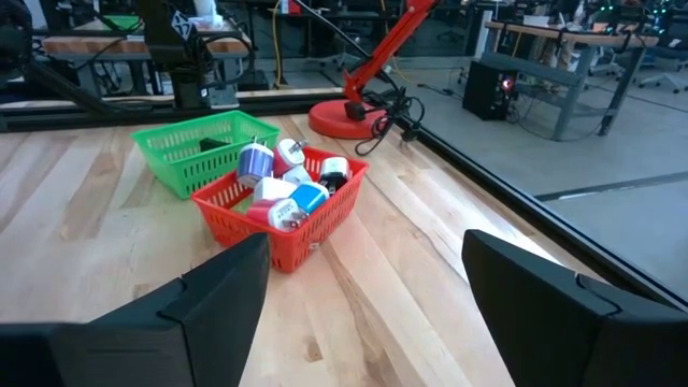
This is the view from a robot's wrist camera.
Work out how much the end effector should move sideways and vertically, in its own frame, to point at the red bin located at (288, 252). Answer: 5.6 centimeters to the left and 9.0 centimeters down
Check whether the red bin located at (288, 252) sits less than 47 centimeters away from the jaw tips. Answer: yep
